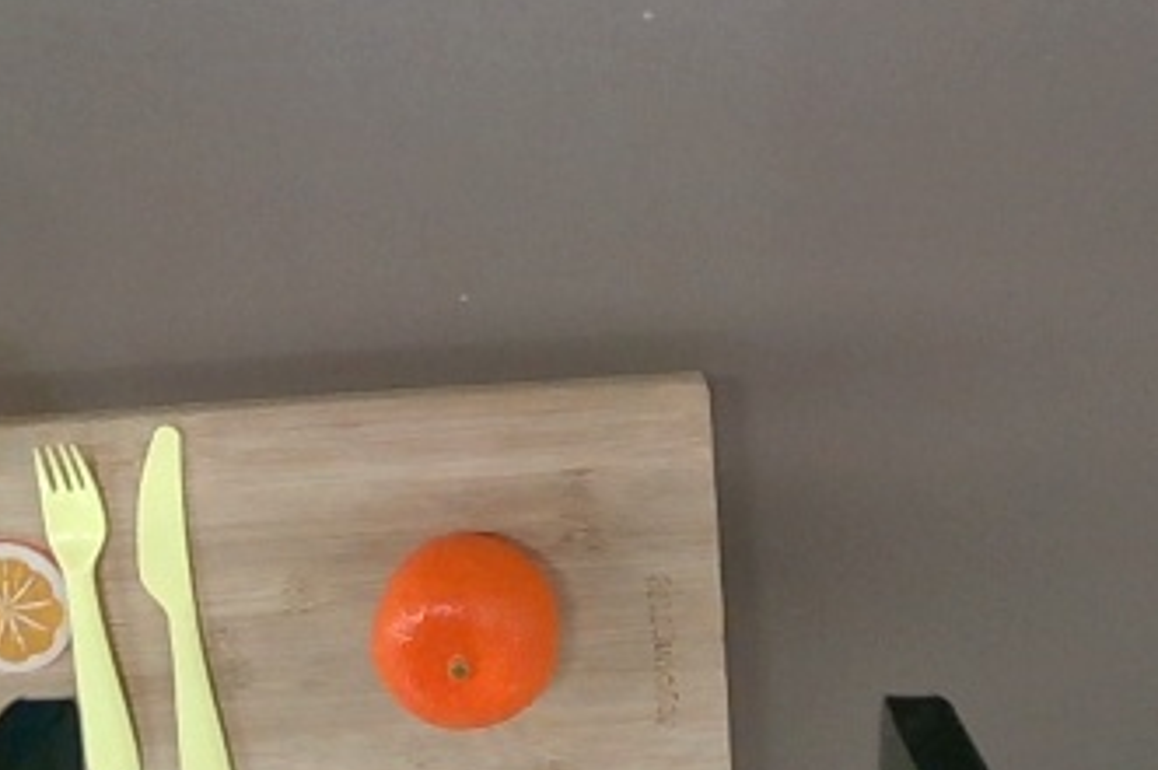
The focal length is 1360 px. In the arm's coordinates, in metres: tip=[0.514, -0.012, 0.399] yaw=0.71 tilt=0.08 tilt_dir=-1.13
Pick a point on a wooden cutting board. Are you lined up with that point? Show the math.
Wooden cutting board: pixel (488, 470)
Where the gripper would land: (568, 202)
Error right in the image ≈ -0.035 m
Error up in the image ≈ -0.110 m
Image right, in the arm's axes = (cos(yaw), sin(yaw)) = (cos(0.71), sin(0.71)) = (0.758, 0.652)
Image up, in the arm's axes = (-sin(yaw), cos(yaw)) = (-0.652, 0.758)
Move = error right × image right + error up × image up = -0.035 × (0.758, 0.652) + (-0.110) × (-0.652, 0.758) = (0.045, -0.106) m
Target = tip + move = (0.514, -0.012) + (0.045, -0.106) = (0.559, -0.118) m
Length of the move = √(0.045² + (-0.106)²) = 0.115 m
Lined up (within 0.02 m)? 0.115 ≥ 0.02, so no
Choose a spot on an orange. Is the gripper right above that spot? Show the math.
Orange: pixel (467, 635)
Where the gripper would land: (568, 202)
Error right in the image ≈ -0.039 m
Error up in the image ≈ -0.154 m
Image right, in the arm's axes = (cos(yaw), sin(yaw)) = (cos(0.71), sin(0.71)) = (0.758, 0.652)
Image up, in the arm's axes = (-sin(yaw), cos(yaw)) = (-0.652, 0.758)
Move = error right × image right + error up × image up = -0.039 × (0.758, 0.652) + (-0.154) × (-0.652, 0.758) = (0.071, -0.142) m
Target = tip + move = (0.514, -0.012) + (0.071, -0.142) = (0.585, -0.154) m
Length of the move = √(0.071² + (-0.142)²) = 0.159 m
Lined up (within 0.02 m)? 0.159 ≥ 0.02, so no
